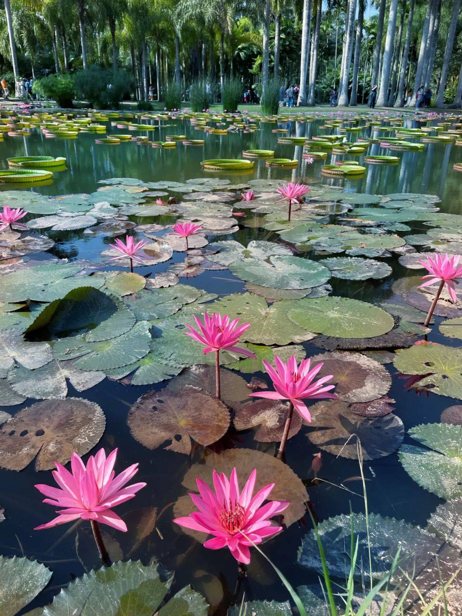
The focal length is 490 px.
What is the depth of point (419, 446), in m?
1.02
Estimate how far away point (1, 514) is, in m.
0.88
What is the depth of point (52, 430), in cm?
103.9
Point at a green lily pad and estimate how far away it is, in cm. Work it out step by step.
Position in the image: (340, 317)
Opposite edges: (276, 305), (393, 323)
Apparent size = sqrt((393 - 276)^2 + (323 - 305)^2) = 118 px
Physical size: about 34.7 cm
Depth = focal length * physical size / apparent size = 490 * 34.7 / 118 = 144.1 cm
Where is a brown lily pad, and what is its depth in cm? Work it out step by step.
Position in the image: (244, 471)
Opposite edges: (182, 482), (303, 483)
Apparent size = sqrt((303 - 182)^2 + (483 - 482)^2) = 121 px
Physical size: about 23.0 cm
Depth = focal length * physical size / apparent size = 490 * 23.0 / 121 = 93.1 cm
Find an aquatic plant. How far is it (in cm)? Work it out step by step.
Position in the image: (90, 493)
Opposite edges: (34, 529), (137, 471)
Apparent size = sqrt((137 - 34)^2 + (529 - 471)^2) = 118 px
Physical size: about 18.2 cm
Depth = focal length * physical size / apparent size = 490 * 18.2 / 118 = 75.6 cm
